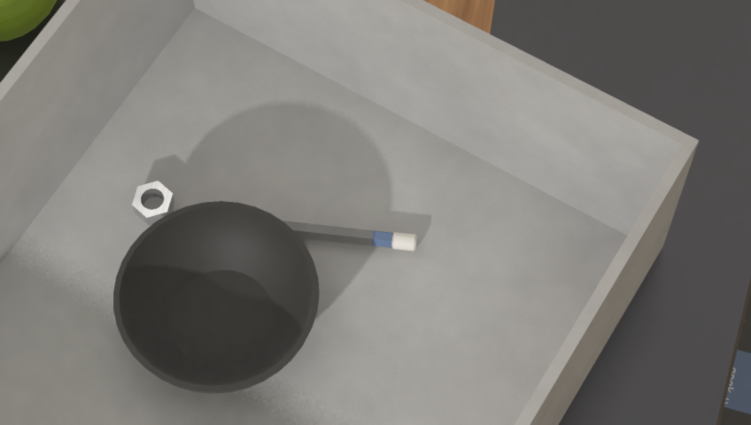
(1) The bowl — how wide is it in reality? Measure in centimeters.
Solution: 10.2 centimetres
(2) Find the depth of the bowl. Measure in centimeters.
Solution: 92.2 centimetres
(3) Give the depth of the nut relative to the camera. Measure in centimeters.
Solution: 94.7 centimetres
(4) Any idea how wide the nut is? Measure in centimeters.
Solution: 2.1 centimetres
(5) What's the straight distance from the nut at (149, 193) over to the bowl at (216, 297)? Measure in centimeters.
Solution: 7.1 centimetres
